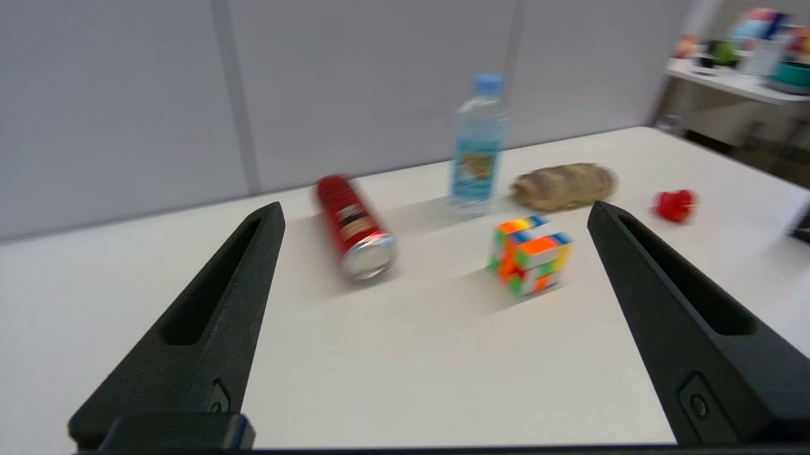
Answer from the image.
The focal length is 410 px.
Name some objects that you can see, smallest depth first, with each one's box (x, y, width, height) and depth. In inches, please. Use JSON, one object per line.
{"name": "colorful puzzle cube", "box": [489, 215, 83, 81], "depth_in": 15.6}
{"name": "red can", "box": [316, 174, 80, 106], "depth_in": 15.9}
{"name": "clear plastic water bottle", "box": [450, 73, 56, 141], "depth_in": 19.0}
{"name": "small red object", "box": [656, 190, 39, 33], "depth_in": 21.2}
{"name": "brown bread loaf", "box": [512, 163, 103, 48], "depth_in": 21.5}

